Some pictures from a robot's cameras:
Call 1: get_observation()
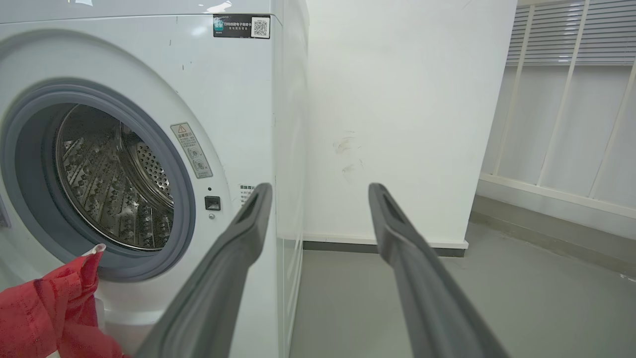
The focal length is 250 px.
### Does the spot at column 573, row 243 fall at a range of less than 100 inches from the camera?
yes

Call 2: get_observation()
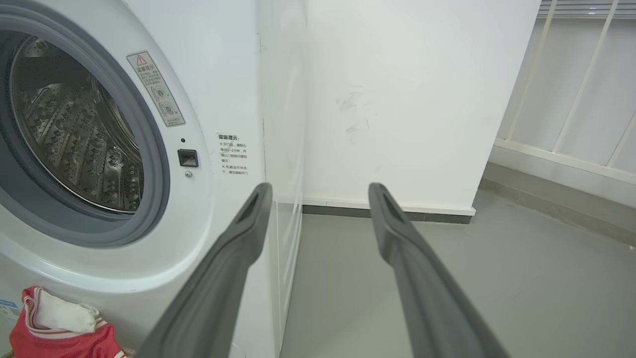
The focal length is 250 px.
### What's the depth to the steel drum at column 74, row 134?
approx. 22 inches

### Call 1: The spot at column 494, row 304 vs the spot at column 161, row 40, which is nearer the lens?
the spot at column 161, row 40

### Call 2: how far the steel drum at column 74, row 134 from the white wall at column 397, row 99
approx. 35 inches

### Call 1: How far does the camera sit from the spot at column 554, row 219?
approx. 49 inches

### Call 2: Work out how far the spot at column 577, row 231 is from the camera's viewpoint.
approx. 38 inches

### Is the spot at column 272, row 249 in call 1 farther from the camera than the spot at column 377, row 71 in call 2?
no

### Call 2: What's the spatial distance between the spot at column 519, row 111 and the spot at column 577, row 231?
approx. 24 inches

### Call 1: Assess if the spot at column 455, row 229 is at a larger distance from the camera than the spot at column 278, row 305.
yes

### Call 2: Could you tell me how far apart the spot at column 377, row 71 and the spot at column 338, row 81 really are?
approx. 5 inches

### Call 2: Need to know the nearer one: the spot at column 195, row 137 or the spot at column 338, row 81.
the spot at column 195, row 137

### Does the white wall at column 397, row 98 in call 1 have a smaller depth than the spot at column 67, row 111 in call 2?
no

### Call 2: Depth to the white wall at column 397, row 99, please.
approx. 32 inches

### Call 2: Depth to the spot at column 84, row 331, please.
approx. 15 inches

